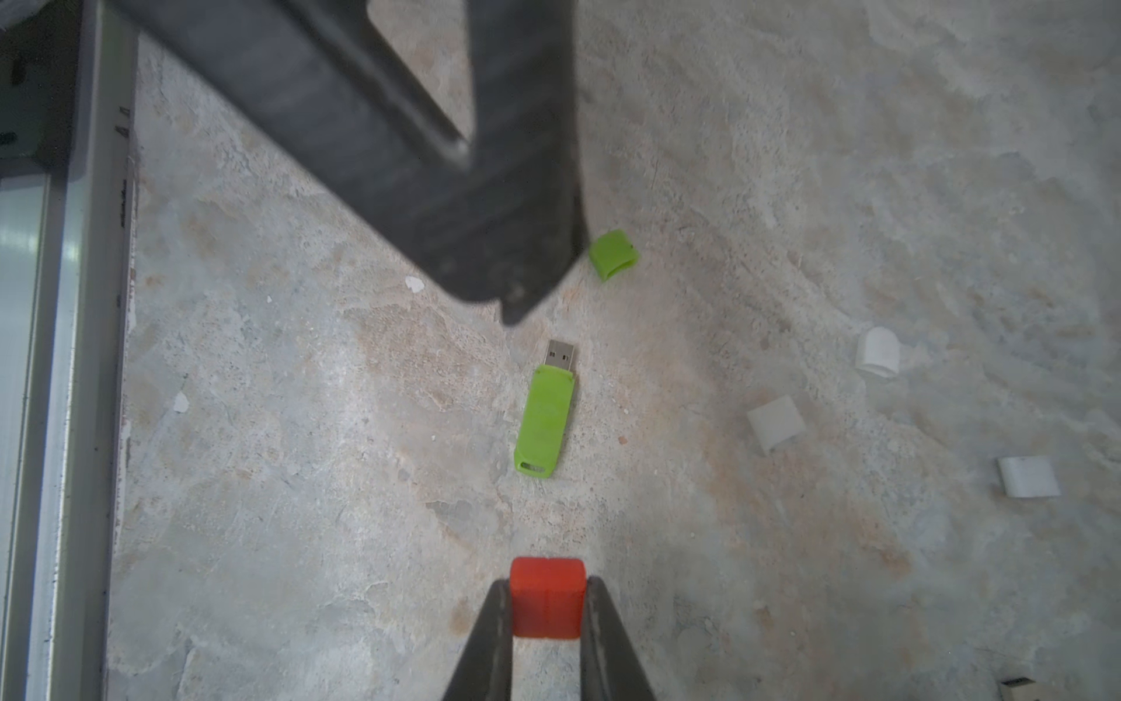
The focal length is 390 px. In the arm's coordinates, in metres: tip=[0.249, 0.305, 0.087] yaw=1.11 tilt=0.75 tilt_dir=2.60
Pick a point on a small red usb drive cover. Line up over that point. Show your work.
Small red usb drive cover: pixel (547, 597)
Going straight down, the gripper lands at: (547, 595)
Offset right in the picture ≈ -0.001 m
Offset up in the picture ≈ 0.002 m
Picture right, in the arm's axes = (cos(yaw), sin(yaw)) = (cos(1.11), sin(1.11)) = (0.445, 0.896)
Picture up, in the arm's axes = (-sin(yaw), cos(yaw)) = (-0.896, 0.445)
Move = offset right * picture right + offset up * picture up = -0.001 * (0.445, 0.896) + 0.002 * (-0.896, 0.445) = (-0.002, 0.000) m
Target = tip + move = (0.249, 0.305) + (-0.002, 0.000) = (0.247, 0.305) m
Length of the move = sqrt((-0.002)^2 + 0.000^2) = 0.002 m
Lined up before the move (within 0.02 m)? 0.002 < 0.02, so yes
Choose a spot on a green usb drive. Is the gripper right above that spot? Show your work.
Green usb drive: pixel (547, 419)
Going straight down, the gripper lands at: (547, 595)
Offset right in the picture ≈ 0.004 m
Offset up in the picture ≈ 0.050 m
Picture right, in the arm's axes = (cos(yaw), sin(yaw)) = (cos(1.11), sin(1.11)) = (0.445, 0.896)
Picture up, in the arm's axes = (-sin(yaw), cos(yaw)) = (-0.896, 0.445)
Move = offset right * picture right + offset up * picture up = 0.004 * (0.445, 0.896) + 0.050 * (-0.896, 0.445) = (-0.043, 0.026) m
Target = tip + move = (0.249, 0.305) + (-0.043, 0.026) = (0.206, 0.331) m
Length of the move = sqrt((-0.043)^2 + 0.026^2) = 0.050 m
Lined up (within 0.02 m)? 0.050 >= 0.02, so no
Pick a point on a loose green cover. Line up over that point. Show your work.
Loose green cover: pixel (611, 255)
Going straight down, the gripper lands at: (547, 595)
Offset right in the picture ≈ 0.034 m
Offset up in the picture ≈ 0.124 m
Picture right, in the arm's axes = (cos(yaw), sin(yaw)) = (cos(1.11), sin(1.11)) = (0.445, 0.896)
Picture up, in the arm's axes = (-sin(yaw), cos(yaw)) = (-0.896, 0.445)
Move = offset right * picture right + offset up * picture up = 0.034 * (0.445, 0.896) + 0.124 * (-0.896, 0.445) = (-0.096, 0.086) m
Target = tip + move = (0.249, 0.305) + (-0.096, 0.086) = (0.153, 0.391) m
Length of the move = sqrt((-0.096)^2 + 0.086^2) = 0.129 m
Lined up before the move (within 0.02 m)? 0.129 >= 0.02, so no
